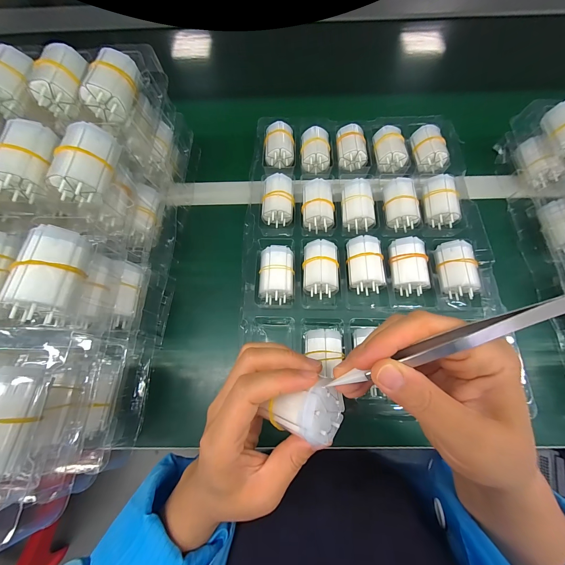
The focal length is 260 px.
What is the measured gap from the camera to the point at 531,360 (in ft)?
1.023

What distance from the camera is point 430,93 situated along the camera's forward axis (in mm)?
1214

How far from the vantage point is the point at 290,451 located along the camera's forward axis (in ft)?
0.552

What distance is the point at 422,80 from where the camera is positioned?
1223mm

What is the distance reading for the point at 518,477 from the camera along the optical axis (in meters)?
0.133

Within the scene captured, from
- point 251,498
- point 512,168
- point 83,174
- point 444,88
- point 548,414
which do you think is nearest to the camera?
point 251,498

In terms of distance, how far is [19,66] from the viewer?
25.5 cm

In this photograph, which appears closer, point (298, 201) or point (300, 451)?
point (300, 451)

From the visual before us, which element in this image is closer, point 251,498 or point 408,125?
point 251,498

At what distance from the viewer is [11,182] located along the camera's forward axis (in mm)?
209

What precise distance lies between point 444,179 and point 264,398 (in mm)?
336

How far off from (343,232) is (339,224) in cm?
1.7

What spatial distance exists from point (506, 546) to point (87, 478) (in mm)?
282

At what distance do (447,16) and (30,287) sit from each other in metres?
1.537

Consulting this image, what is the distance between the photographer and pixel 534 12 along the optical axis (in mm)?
819

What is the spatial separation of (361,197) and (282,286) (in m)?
0.152

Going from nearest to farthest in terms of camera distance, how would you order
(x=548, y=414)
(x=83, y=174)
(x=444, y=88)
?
(x=83, y=174) < (x=548, y=414) < (x=444, y=88)

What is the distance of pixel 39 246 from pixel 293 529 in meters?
0.263

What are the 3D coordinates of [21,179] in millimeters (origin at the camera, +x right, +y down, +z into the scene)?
(-207, -82, 209)

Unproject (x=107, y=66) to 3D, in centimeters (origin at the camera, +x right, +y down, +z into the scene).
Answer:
(-15.9, -19.7, 23.9)

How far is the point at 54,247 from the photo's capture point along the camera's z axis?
18.1cm

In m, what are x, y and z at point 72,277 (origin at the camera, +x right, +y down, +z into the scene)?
(-0.148, -0.003, 0.186)
